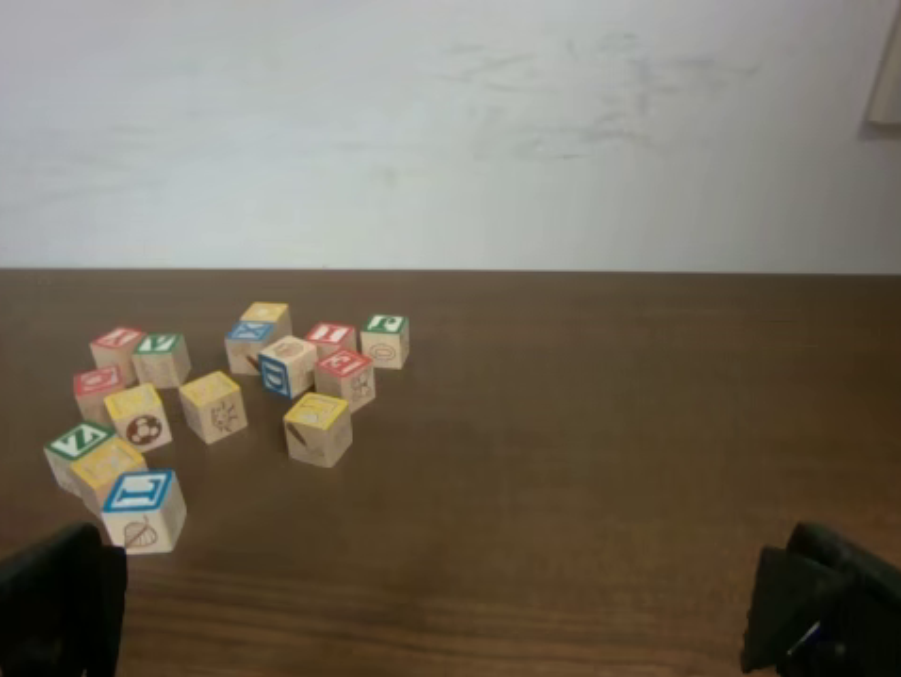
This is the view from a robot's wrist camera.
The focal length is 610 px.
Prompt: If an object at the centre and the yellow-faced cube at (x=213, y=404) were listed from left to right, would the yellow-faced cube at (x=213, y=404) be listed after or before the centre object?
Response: Before.

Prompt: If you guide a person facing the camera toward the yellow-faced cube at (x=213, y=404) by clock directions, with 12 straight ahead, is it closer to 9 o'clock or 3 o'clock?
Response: 3 o'clock.

